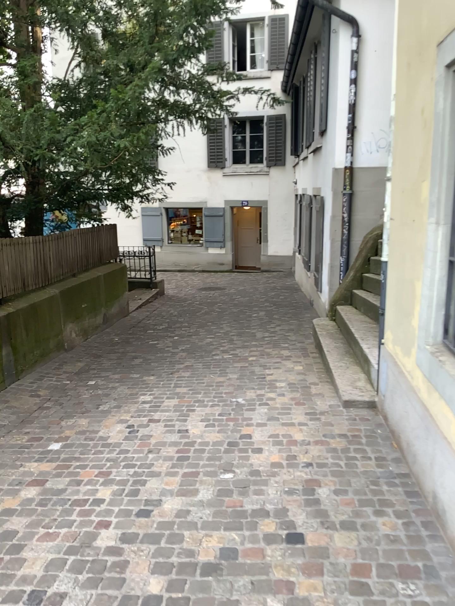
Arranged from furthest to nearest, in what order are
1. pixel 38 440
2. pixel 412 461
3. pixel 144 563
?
pixel 38 440 → pixel 412 461 → pixel 144 563

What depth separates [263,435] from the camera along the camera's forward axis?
3553 millimetres

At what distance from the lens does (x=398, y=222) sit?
325 cm

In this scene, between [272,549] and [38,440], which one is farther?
[38,440]

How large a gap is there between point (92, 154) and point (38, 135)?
57cm

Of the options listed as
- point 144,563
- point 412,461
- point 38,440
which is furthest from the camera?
point 38,440

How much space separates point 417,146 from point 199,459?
7.62 feet

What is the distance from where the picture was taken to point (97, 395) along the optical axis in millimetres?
4539

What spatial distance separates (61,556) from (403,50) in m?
3.46

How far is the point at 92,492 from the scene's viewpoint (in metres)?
2.91

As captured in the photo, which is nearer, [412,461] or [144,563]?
[144,563]

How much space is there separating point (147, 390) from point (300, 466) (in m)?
1.95

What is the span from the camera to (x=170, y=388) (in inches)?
184

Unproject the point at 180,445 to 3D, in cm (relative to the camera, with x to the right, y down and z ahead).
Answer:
(-32, 103, 348)

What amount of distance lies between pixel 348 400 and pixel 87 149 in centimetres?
308

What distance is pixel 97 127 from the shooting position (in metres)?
4.27

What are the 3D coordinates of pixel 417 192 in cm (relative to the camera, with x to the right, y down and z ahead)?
(110, -60, 290)

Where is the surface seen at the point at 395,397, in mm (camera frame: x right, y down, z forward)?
(1095, 657, 3270)

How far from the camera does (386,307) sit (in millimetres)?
3494

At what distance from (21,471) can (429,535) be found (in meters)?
2.40

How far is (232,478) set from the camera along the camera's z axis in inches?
118

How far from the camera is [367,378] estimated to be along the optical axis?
176 inches
